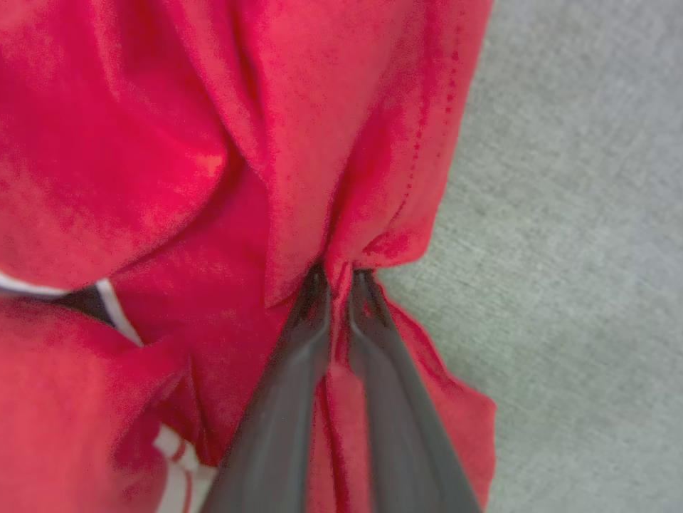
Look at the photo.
<question>the spot at (524,369) vs the spot at (484,49), which is further away</question>
<answer>the spot at (524,369)</answer>
<question>Tell me: the spot at (560,338) or the spot at (203,49), which is nearer the camera?</question>
<answer>the spot at (203,49)</answer>
<question>How far back from the lens is the spot at (196,193)? No need to be exact.</question>
<answer>9 cm</answer>
<question>the camera and the spot at (128,216) more than 17 cm apart? (Y/N)</question>
<answer>N</answer>
<question>what depth is the spot at (136,111) at
No need to be exact.</question>
<answer>8 cm</answer>
<question>The spot at (484,49) is how far from the spot at (524,369)? No need to be exact.</question>
<answer>9 cm</answer>
